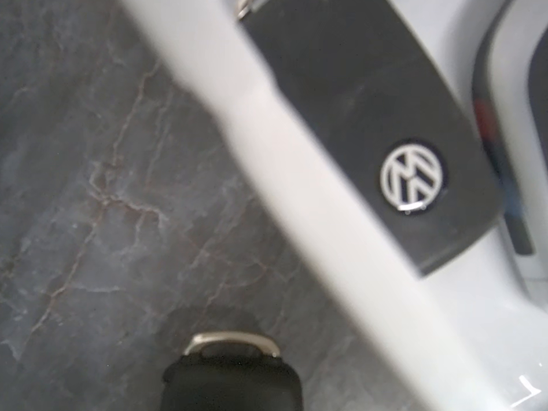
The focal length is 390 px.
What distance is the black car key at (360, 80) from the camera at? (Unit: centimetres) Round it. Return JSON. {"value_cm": 8}
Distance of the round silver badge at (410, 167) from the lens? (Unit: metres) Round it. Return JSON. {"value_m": 0.08}
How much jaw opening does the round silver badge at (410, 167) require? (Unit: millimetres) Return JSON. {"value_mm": 12}
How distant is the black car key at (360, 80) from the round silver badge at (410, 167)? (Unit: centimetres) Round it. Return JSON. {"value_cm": 2}
